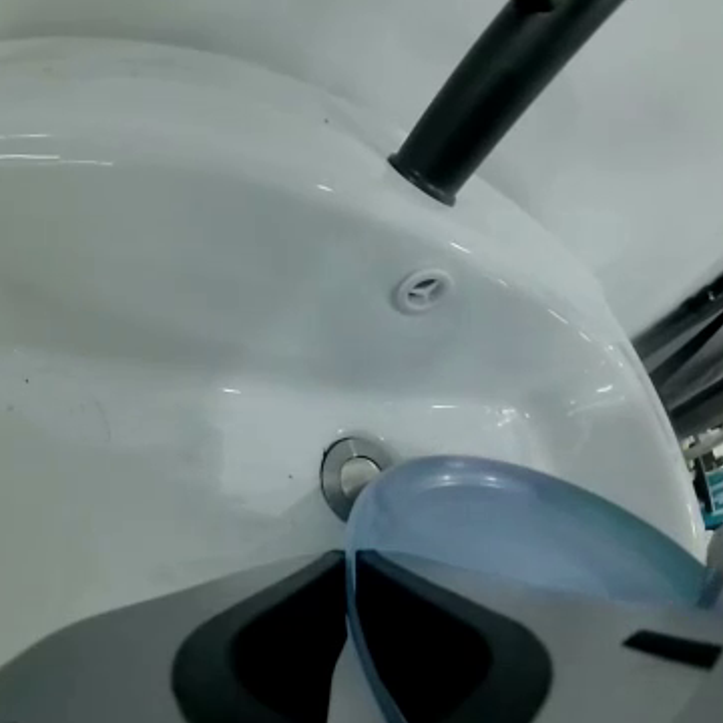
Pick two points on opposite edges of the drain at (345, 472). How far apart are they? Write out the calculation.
Real size ≈ 4.9 cm
Opposite edges: (325, 497), (371, 441)
Size in the image = √((371 − 325)² + (497 − 441)²) = 72 px
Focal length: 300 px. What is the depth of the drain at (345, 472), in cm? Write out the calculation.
Depth = focal length × real size / size in the image = 300 × 4.9 / 72 = 20.4 cm
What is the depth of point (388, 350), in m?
0.188
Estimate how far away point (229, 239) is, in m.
0.114
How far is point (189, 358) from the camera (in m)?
0.156
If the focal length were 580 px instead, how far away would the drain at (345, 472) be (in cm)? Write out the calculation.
Depth = focal length × real size / size in the image = 580 × 4.9 / 72 = 39.5 cm
